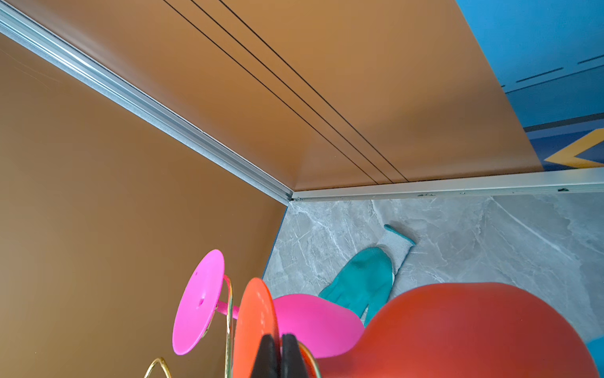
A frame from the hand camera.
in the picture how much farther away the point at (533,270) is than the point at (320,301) Approximately 79 millimeters.
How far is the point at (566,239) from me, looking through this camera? Approximately 344 millimeters.
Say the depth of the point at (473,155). Approximately 436 millimeters.
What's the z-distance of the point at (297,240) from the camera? Approximately 709 millimeters.
